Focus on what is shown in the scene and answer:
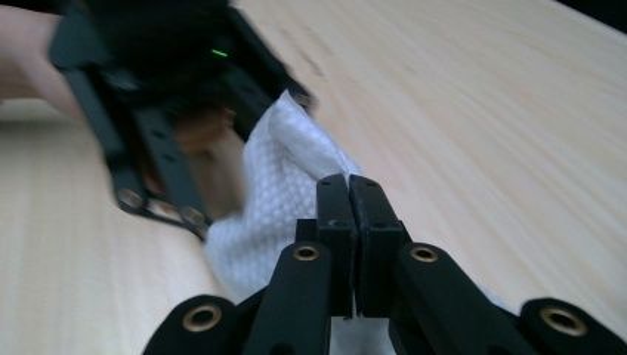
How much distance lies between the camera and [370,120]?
0.831 feet

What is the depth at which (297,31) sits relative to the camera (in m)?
0.34

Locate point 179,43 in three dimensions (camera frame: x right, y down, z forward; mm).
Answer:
(-53, -53, 127)

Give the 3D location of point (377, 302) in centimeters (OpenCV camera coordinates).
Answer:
(1.5, 2.9, 7.5)

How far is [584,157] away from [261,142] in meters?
0.25

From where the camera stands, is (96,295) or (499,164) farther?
(499,164)

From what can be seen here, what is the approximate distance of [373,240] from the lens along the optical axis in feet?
0.23

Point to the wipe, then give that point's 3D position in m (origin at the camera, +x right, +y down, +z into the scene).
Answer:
[283,184], at (-0.010, 0.002, 0.106)

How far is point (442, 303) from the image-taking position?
0.174 feet

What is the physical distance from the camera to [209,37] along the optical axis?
0.14 m

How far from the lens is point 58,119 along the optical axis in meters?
0.25

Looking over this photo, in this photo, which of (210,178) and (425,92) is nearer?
(210,178)

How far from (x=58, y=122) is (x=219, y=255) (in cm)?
23.4

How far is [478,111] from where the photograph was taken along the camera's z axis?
10.32 inches

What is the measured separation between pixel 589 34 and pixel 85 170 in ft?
1.62

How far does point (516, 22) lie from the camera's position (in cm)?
36.0

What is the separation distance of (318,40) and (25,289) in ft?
0.98

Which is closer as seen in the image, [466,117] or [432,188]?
[432,188]
